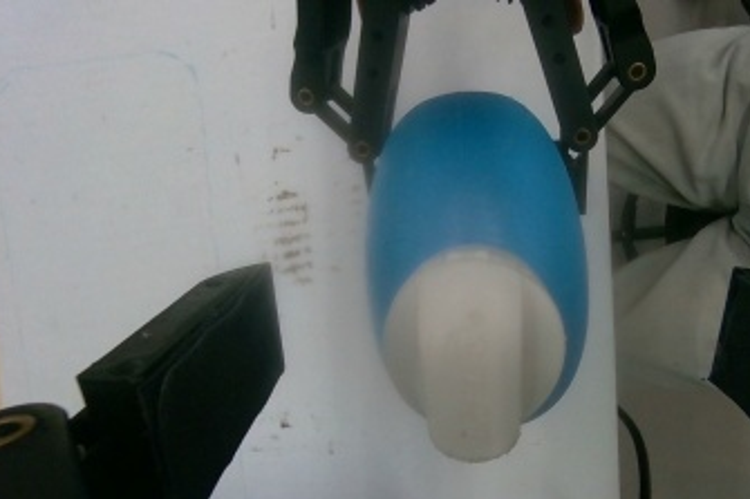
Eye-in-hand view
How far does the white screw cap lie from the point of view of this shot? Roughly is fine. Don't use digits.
Eight centimetres
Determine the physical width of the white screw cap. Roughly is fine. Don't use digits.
Three centimetres
